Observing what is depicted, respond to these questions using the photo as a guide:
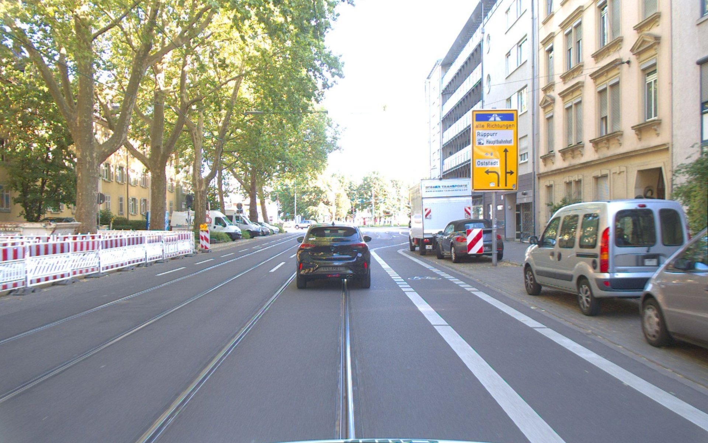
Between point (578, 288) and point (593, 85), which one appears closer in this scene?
point (578, 288)

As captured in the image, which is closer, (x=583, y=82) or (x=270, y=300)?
(x=270, y=300)

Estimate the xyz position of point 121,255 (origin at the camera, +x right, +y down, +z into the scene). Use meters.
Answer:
(-7.71, 1.17, 19.30)

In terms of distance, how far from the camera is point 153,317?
32.1 ft

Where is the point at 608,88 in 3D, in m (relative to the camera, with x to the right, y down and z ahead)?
(9.97, -4.93, 23.88)

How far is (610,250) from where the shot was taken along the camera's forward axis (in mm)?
8983

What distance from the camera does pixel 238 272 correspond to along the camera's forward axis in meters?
18.2

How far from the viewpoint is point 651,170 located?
21.5 meters

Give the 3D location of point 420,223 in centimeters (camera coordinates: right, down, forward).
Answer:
(270, 23, 2631)

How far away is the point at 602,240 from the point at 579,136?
19.4 metres

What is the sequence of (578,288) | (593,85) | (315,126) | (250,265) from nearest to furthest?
1. (578,288)
2. (250,265)
3. (593,85)
4. (315,126)

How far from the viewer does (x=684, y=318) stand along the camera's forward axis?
269 inches

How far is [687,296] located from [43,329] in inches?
342

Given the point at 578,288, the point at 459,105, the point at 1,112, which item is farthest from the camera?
the point at 459,105

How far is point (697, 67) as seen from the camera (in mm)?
17796

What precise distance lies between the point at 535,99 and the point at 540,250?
22.6 metres

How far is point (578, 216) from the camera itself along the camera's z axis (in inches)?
400

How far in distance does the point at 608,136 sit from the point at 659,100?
12.0 feet

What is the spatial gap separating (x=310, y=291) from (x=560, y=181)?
19.8 metres

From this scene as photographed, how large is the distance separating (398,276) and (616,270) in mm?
7573

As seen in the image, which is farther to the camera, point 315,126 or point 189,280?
point 315,126

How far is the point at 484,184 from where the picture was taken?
1918cm

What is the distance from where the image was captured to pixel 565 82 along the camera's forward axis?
93.7ft
